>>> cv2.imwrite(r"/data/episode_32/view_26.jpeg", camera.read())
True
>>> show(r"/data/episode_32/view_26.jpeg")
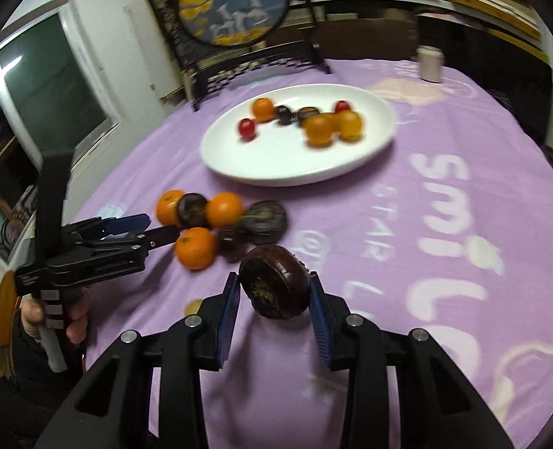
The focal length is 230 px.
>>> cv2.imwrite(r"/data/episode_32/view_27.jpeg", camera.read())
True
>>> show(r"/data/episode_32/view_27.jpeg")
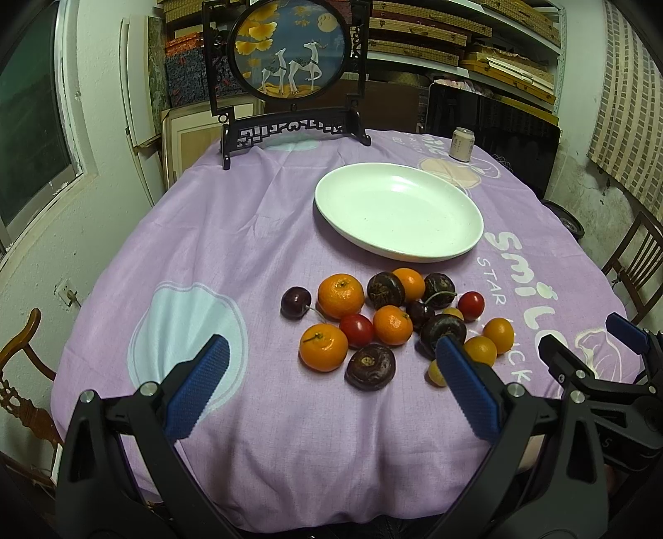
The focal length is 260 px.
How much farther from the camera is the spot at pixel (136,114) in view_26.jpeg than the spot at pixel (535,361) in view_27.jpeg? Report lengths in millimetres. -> 907 millimetres
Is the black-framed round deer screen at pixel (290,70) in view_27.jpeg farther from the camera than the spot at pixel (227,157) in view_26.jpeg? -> yep
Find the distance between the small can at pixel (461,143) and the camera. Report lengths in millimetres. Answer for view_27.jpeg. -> 575 millimetres
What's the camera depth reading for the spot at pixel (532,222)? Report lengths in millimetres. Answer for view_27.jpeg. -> 393 millimetres
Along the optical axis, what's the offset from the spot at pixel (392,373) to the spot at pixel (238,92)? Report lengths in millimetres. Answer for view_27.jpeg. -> 913 millimetres
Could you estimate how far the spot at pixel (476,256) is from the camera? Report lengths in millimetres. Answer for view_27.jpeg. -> 323 millimetres
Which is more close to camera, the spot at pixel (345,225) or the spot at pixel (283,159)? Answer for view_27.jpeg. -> the spot at pixel (345,225)
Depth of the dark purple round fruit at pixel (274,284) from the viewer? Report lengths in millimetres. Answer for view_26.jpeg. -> 106 millimetres
